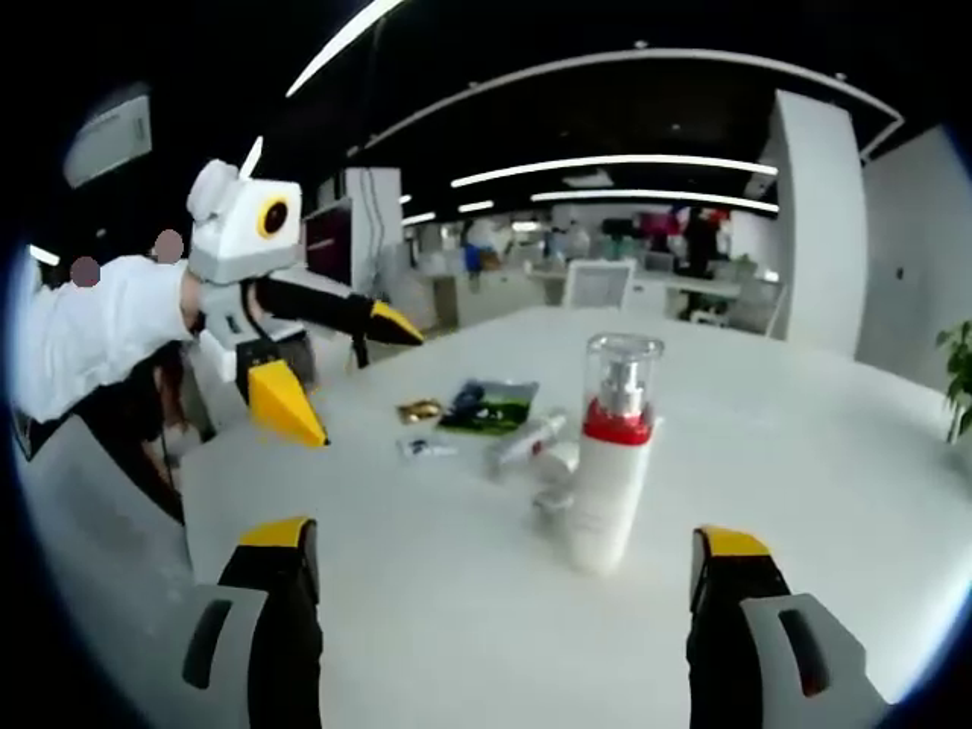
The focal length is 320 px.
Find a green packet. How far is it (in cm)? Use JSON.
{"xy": [488, 409], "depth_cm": 44.4}
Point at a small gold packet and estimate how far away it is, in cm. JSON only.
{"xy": [416, 410], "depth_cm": 45.5}
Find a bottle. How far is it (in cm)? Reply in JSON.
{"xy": [618, 418], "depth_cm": 15.7}
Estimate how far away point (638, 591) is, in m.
0.18
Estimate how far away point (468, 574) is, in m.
0.21
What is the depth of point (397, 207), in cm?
414.5
